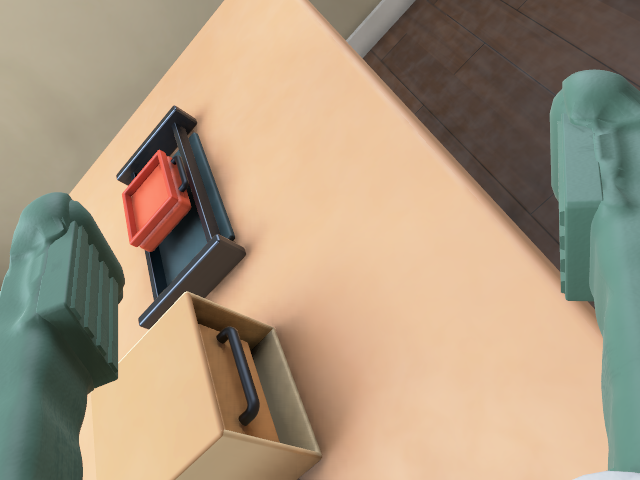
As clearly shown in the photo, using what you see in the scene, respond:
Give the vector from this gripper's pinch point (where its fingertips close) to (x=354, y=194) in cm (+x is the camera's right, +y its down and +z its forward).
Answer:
(2.9, -2.5, 34.5)

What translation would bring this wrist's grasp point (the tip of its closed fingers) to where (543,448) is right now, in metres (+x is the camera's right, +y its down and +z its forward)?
(0.115, 0.118, 0.170)

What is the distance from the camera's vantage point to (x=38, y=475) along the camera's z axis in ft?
0.274

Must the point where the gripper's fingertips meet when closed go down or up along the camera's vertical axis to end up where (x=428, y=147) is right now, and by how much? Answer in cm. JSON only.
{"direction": "up", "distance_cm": 5.8}

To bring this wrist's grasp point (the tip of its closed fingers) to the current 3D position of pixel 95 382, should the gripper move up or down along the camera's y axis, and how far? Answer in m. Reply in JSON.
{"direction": "down", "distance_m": 0.039}

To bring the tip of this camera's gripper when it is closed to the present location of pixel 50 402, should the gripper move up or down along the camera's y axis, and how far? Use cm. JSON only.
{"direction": "down", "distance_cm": 3.8}

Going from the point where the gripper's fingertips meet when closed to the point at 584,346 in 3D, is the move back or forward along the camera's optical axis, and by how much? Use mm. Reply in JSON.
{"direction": "forward", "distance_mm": 176}

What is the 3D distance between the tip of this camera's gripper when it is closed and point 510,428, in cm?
24.0

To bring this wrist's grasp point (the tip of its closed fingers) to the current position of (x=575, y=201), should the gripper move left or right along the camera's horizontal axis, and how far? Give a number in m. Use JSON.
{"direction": "right", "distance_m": 0.040}

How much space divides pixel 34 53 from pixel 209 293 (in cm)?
134.0

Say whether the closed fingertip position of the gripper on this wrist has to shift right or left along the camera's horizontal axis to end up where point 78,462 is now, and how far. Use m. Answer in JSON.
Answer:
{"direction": "left", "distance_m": 0.038}

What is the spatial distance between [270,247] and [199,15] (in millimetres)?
1342

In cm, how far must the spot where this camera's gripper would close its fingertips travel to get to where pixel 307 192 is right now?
38.9

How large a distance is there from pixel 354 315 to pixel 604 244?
0.346 m

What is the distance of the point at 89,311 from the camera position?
114mm

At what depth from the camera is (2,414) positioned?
0.291ft

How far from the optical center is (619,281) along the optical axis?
0.266 ft

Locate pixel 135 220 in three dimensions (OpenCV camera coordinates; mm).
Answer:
(-196, -21, 634)

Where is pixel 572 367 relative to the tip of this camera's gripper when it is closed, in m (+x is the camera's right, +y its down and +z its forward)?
(0.133, 0.078, 0.176)

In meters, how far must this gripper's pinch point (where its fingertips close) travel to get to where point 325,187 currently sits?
0.375
